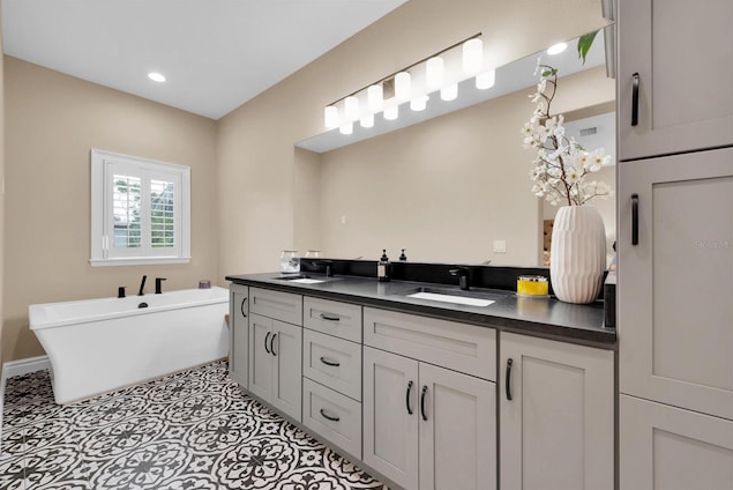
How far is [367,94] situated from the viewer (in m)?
2.47

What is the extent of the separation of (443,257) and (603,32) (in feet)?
4.29

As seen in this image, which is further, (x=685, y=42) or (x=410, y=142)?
(x=410, y=142)

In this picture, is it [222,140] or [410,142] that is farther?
[222,140]

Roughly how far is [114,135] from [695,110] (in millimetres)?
4483

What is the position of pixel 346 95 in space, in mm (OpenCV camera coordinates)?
(-158, -1217, 2629)

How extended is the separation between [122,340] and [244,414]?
1.25m

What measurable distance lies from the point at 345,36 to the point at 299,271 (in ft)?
6.42

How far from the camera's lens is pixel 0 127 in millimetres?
2151

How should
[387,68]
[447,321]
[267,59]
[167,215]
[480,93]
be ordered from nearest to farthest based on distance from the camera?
[447,321] < [480,93] < [387,68] < [267,59] < [167,215]

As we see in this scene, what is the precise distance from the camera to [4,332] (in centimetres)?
285

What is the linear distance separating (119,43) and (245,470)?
10.9ft

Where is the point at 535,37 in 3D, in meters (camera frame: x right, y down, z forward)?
(0.88, -1.08, 1.68)

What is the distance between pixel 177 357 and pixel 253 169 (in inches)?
80.2

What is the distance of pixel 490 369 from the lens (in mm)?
1165

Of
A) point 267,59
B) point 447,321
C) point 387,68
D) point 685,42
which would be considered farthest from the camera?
point 267,59

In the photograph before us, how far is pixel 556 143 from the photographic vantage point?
4.91ft

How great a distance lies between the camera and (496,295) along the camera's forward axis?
1.68 m

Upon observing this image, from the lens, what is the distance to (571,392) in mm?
1000

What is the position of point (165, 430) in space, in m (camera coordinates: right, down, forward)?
(-1.26, 1.16, 2.04)

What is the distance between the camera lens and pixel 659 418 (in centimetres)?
87

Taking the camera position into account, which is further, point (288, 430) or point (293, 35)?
point (293, 35)

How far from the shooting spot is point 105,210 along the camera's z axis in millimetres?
3390
